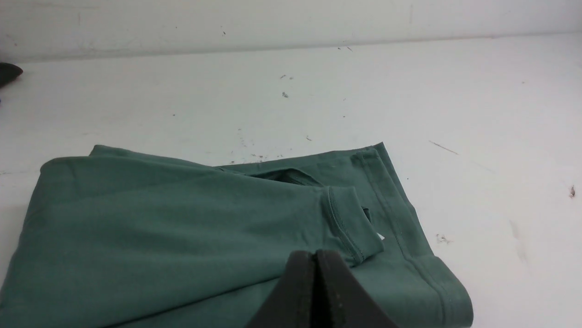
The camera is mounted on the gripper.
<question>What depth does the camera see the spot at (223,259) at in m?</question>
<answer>approximately 0.324 m</answer>
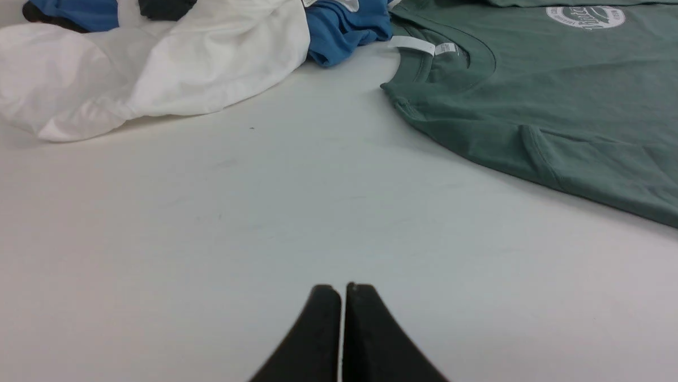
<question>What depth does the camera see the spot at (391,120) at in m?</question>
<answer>approximately 0.420 m</answer>
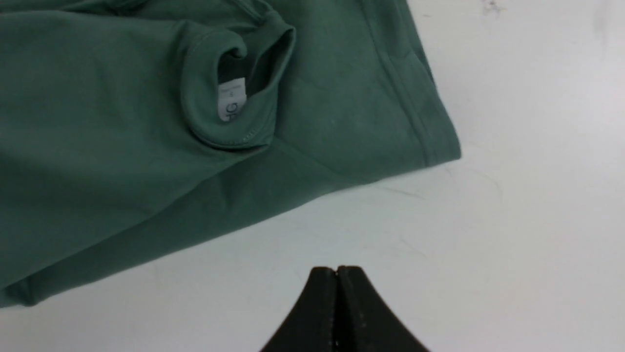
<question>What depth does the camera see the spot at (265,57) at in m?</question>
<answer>approximately 0.282 m</answer>
